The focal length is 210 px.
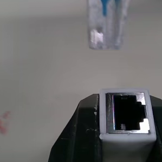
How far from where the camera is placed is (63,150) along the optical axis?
0.064 metres

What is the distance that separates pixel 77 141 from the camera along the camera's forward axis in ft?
0.213

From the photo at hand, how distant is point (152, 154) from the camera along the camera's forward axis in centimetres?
6.9

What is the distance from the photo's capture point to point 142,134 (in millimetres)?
67

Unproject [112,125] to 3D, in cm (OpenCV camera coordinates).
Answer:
(1.0, 1.5, 7.0)

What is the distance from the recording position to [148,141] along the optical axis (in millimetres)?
66

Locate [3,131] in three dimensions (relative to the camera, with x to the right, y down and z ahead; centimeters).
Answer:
(-3.8, 2.5, 10.7)

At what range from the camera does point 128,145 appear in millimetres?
69

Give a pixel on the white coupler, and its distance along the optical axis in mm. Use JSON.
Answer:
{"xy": [126, 117], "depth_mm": 71}

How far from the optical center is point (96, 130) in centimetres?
6.8

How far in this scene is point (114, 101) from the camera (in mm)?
75
